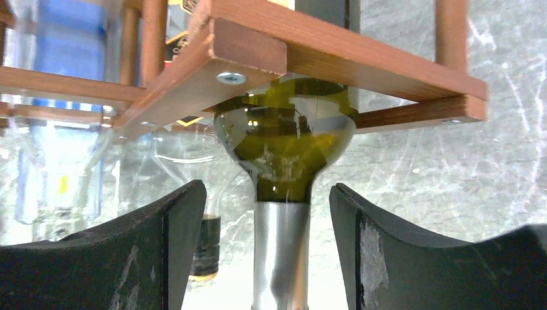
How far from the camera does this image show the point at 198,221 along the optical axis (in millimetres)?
139

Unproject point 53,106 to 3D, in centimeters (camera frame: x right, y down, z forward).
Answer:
(-14.6, -3.1, 18.0)

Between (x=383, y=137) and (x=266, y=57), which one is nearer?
(x=266, y=57)

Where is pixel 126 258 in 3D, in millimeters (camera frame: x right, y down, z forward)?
(-41, 28, 74)

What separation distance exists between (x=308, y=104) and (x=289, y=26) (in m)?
0.045

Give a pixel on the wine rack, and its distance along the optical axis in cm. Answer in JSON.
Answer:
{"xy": [361, 68], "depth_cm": 8.7}

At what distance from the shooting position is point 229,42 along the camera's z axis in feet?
0.206

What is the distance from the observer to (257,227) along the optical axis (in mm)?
133

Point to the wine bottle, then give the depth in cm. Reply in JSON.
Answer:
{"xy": [284, 145], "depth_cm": 11.7}

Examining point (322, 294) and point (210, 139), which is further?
point (322, 294)

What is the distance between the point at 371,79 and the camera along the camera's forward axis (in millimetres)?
98

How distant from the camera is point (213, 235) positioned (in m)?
0.212

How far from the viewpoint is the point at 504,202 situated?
0.252 meters

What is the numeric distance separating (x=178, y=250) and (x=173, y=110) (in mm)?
58

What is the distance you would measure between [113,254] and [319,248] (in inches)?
9.47

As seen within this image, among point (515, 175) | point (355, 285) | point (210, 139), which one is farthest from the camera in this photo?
point (515, 175)

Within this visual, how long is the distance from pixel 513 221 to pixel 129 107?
32.1 centimetres

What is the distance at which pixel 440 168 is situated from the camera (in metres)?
0.265

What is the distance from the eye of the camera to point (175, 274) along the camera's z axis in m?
0.108
